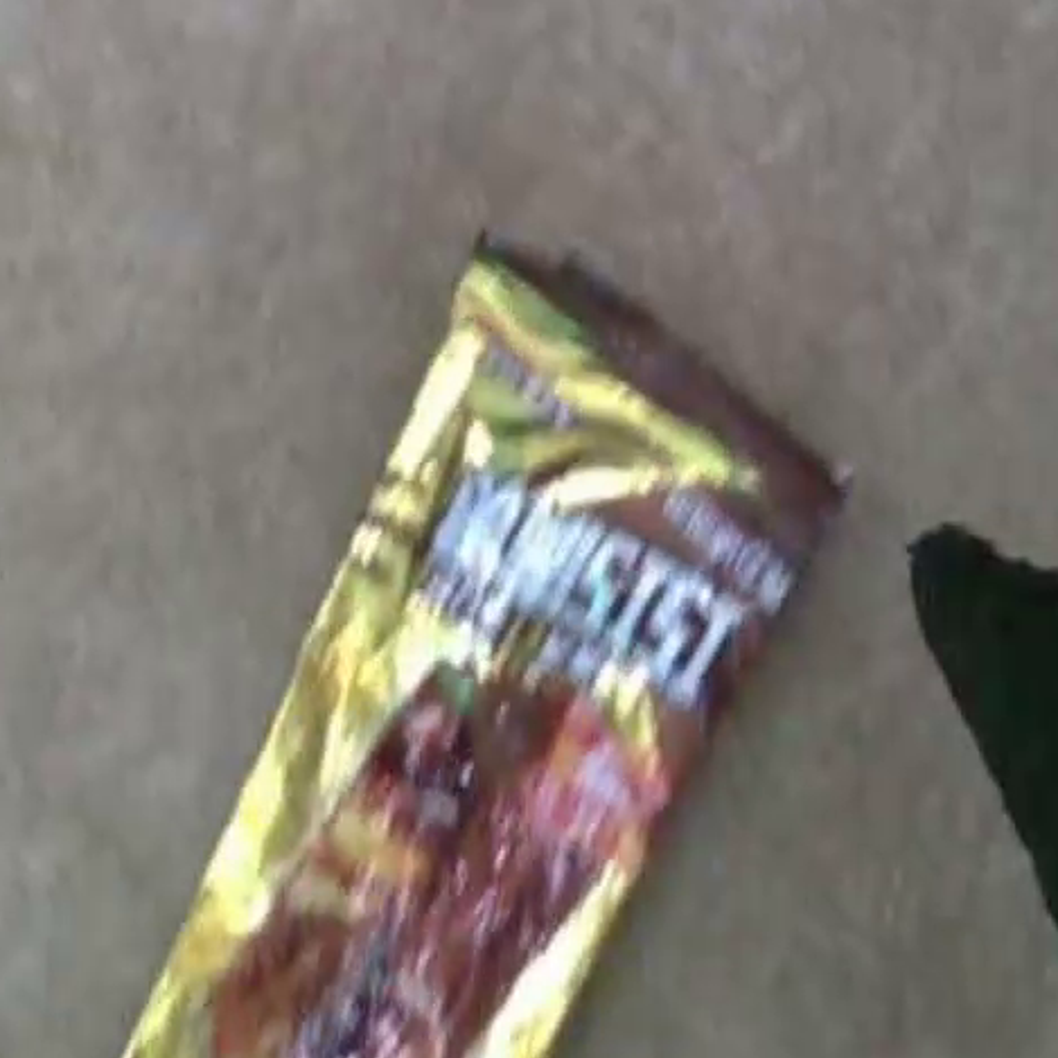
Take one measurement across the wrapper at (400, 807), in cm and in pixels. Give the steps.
Physical span ≈ 7.3 cm
Opposite edges: (264, 746), (622, 907)
Span in the image = √((622 − 264)² + (907 − 746)²) = 393 px
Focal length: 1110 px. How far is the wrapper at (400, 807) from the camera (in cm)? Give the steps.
Distance from the camera = focal length × physical span / span in the image = 1110 × 7.3 / 393 = 20.6 cm
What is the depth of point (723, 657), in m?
0.20
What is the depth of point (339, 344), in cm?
23.8
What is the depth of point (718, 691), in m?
0.20
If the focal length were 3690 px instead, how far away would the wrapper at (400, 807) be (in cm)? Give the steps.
Distance from the camera = focal length × physical span / span in the image = 3690 × 7.3 / 393 = 68.5 cm
